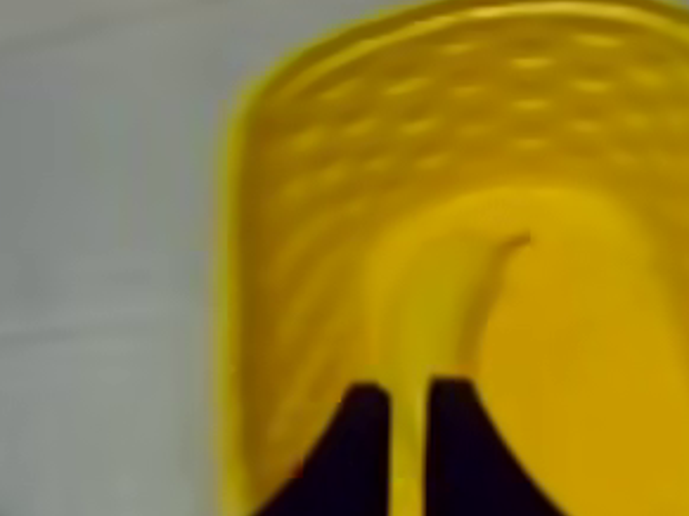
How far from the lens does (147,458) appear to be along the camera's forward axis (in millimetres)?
366

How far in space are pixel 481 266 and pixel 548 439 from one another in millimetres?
78

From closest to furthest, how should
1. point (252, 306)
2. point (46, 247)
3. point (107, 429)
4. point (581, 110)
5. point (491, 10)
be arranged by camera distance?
1. point (252, 306)
2. point (491, 10)
3. point (581, 110)
4. point (107, 429)
5. point (46, 247)

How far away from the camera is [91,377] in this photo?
391 millimetres

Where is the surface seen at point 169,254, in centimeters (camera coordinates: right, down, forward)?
(-8.0, -0.1, 41.4)

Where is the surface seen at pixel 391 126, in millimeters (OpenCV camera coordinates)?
(18, -51, 355)

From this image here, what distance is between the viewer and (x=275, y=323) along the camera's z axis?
0.997 feet

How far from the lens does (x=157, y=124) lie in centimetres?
45.5

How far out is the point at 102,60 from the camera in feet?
1.607

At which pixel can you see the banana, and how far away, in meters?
(451,294), 0.371 meters

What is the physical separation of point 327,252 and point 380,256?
0.031 m

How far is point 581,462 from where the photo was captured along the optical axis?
32.6cm

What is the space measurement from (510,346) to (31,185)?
0.257m

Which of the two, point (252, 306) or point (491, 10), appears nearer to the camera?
point (252, 306)

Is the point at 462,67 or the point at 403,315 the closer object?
the point at 462,67

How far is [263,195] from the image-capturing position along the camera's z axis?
314 mm

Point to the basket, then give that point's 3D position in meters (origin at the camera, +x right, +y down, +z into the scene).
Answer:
(254,152), at (-0.030, -0.035, 0.305)

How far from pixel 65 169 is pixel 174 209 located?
0.238 feet

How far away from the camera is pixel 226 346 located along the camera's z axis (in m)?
0.257
